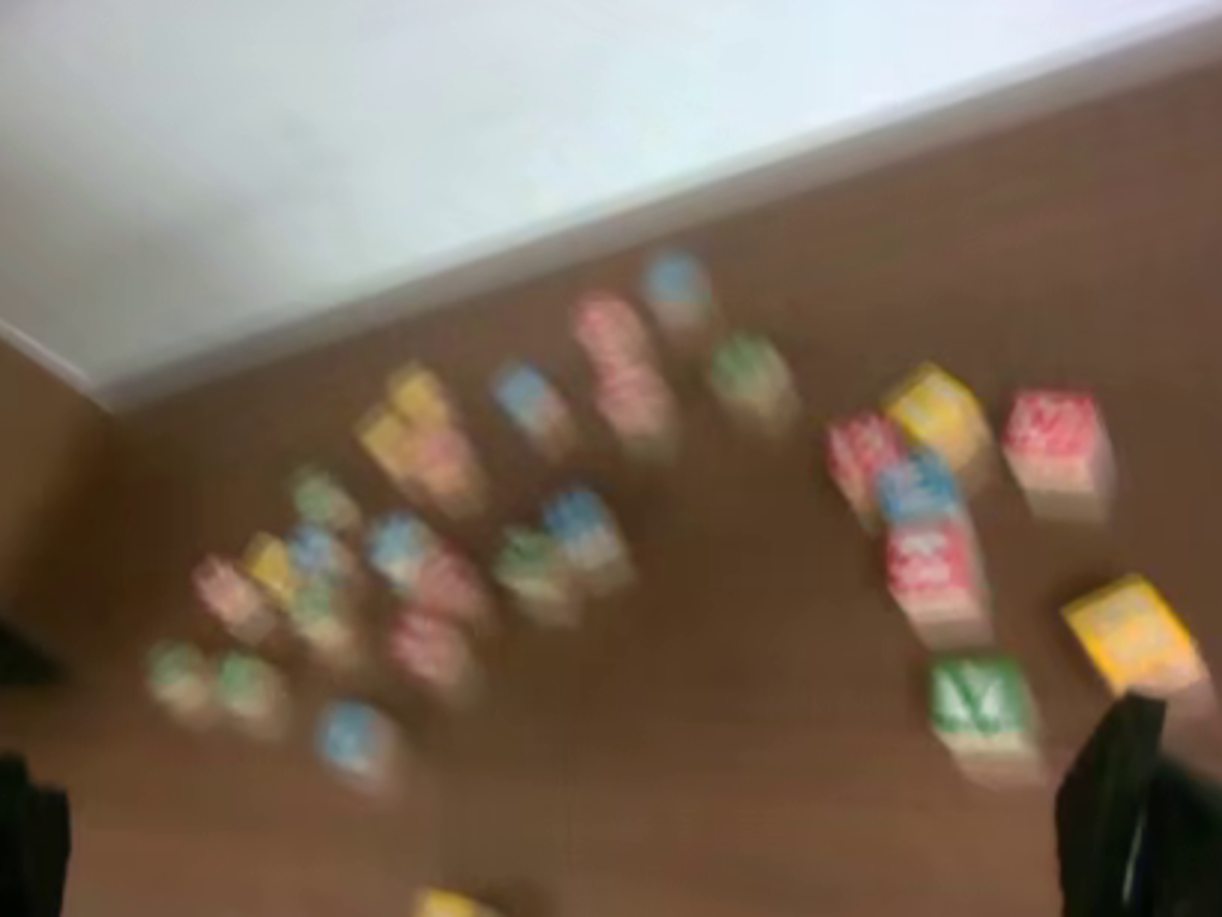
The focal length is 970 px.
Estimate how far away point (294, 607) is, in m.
0.65
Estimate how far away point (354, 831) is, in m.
0.56
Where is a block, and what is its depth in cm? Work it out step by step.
Location: (1133, 637)
Edges: (1102, 589), (1178, 703)
Span in the image = √((1178 - 1102)² + (703 - 589)²) = 137 px
True span ≈ 5.2 cm
Depth = focal length × true span / span in the image = 970 × 5.2 / 137 = 36.8 cm
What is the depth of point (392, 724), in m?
0.59
